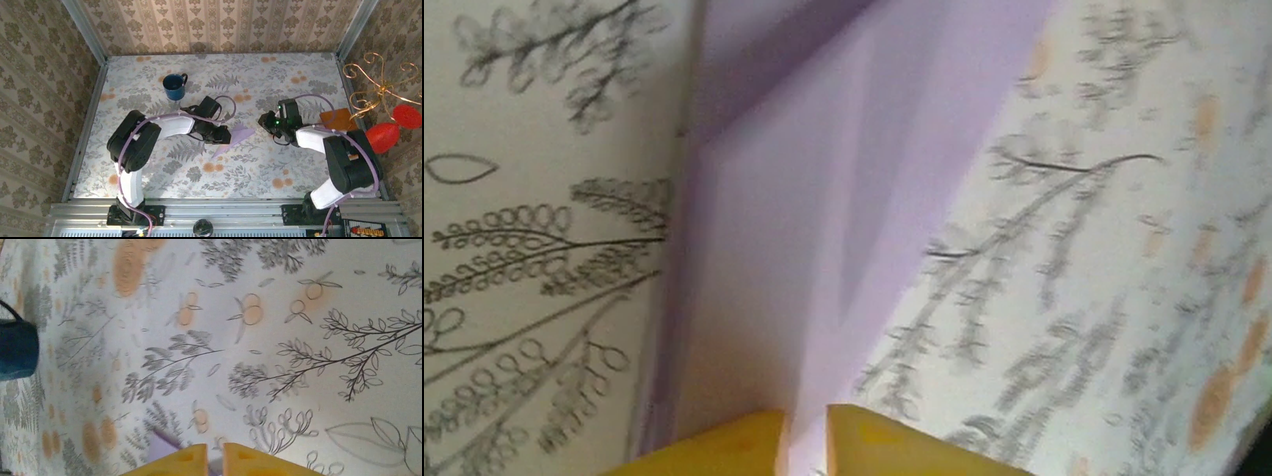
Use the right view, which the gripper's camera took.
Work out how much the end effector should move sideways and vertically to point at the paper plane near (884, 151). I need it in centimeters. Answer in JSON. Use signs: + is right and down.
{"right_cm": 1.2, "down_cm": -3.8}
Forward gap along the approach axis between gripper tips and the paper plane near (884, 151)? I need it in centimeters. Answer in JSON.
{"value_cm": 2.3}
